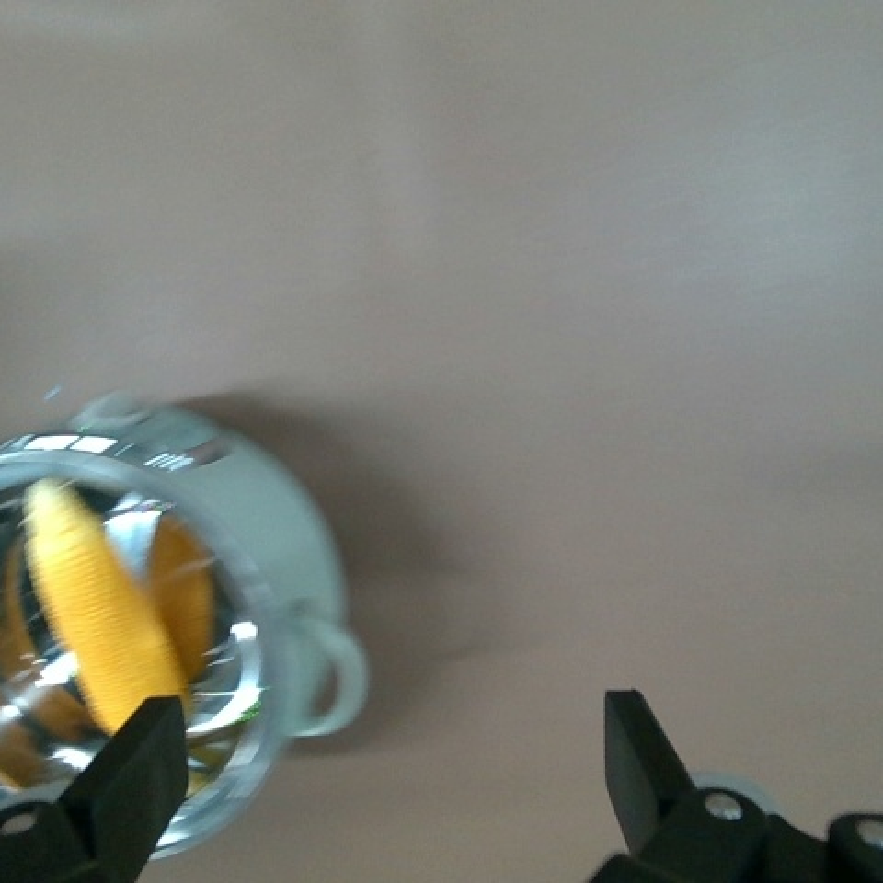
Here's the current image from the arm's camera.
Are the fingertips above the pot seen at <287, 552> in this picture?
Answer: No.
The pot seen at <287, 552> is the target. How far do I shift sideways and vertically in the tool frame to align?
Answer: Left by 0.077 metres and down by 0.030 metres.
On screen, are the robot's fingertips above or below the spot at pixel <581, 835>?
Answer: Above.
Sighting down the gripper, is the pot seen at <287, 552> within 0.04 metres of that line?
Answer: No.
